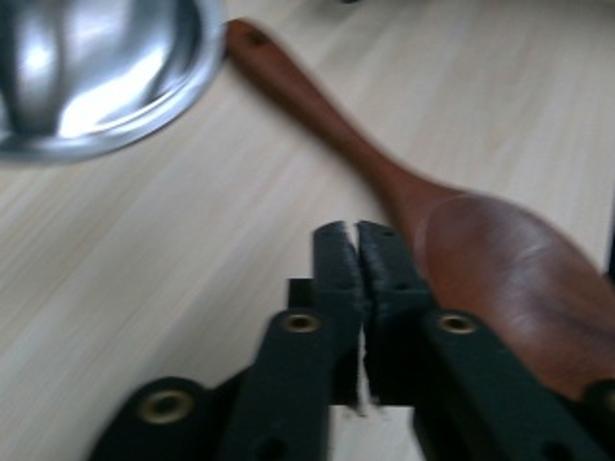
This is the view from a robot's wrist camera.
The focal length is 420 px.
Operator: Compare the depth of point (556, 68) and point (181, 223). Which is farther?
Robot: point (556, 68)
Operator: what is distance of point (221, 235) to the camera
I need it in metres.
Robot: about 0.158m
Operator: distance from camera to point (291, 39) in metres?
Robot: about 0.206m
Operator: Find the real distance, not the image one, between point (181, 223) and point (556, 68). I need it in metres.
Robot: about 0.227m
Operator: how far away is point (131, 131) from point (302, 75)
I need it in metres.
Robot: about 0.077m
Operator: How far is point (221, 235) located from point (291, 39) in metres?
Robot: about 0.110m
